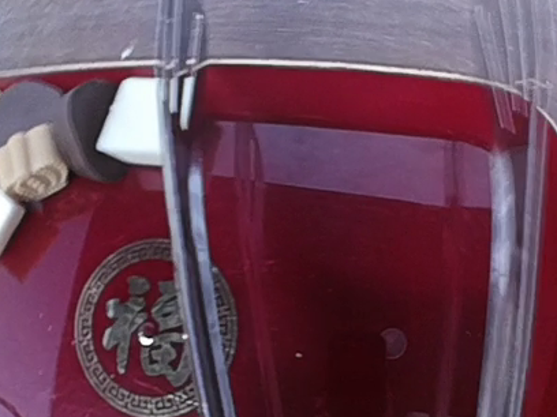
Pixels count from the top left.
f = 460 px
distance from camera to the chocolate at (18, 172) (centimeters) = 14
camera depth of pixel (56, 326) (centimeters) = 14
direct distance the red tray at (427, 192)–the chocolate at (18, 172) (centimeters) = 13
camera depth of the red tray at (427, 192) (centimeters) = 13
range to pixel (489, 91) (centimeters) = 12
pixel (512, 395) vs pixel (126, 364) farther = pixel (126, 364)
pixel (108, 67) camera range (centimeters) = 15
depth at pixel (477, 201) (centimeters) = 13
